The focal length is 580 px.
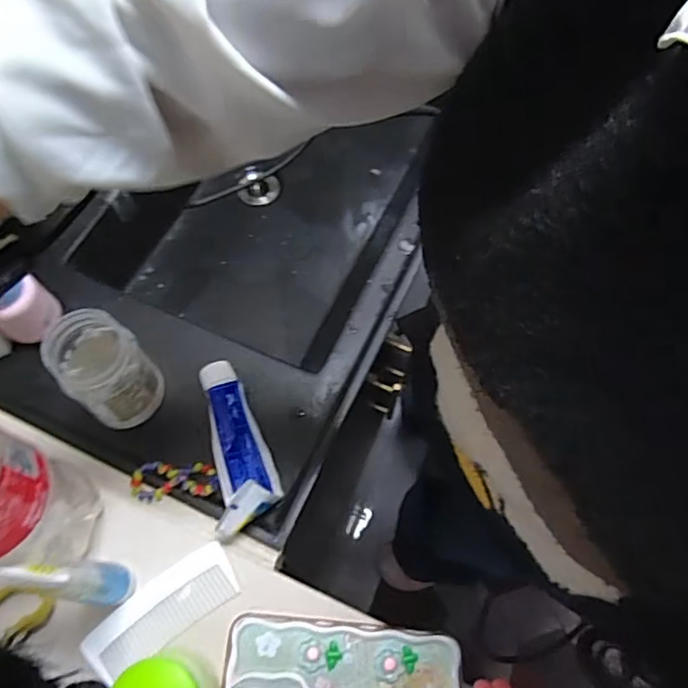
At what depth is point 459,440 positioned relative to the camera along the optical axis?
0.38m

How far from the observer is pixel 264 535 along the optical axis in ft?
1.75

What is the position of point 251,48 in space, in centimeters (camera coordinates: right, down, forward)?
(-3.6, -11.4, 22.2)

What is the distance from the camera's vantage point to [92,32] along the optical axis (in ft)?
0.73

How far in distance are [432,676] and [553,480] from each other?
235 mm

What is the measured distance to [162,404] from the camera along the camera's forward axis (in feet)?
1.92

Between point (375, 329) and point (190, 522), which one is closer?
point (190, 522)

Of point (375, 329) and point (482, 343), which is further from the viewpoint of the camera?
point (375, 329)

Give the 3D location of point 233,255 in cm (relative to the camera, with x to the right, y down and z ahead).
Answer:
(-15.3, -12.2, 79.9)

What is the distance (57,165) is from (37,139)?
0.01m

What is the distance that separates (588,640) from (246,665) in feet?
0.79

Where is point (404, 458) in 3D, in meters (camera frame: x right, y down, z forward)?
(0.140, 0.262, 1.324)

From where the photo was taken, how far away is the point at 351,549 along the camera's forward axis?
1678 millimetres

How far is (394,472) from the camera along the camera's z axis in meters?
1.37

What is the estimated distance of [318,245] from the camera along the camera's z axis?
2.651 ft

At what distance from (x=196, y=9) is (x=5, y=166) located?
10.5 cm

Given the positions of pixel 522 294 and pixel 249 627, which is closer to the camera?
pixel 522 294

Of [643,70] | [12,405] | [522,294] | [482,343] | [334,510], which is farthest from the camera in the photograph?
[334,510]

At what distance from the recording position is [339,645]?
41.2cm

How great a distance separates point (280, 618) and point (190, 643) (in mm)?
69

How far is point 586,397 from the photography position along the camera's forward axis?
0.22 m

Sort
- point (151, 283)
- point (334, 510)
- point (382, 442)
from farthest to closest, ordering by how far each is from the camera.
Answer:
1. point (334, 510)
2. point (382, 442)
3. point (151, 283)

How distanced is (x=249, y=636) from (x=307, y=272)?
0.49 m
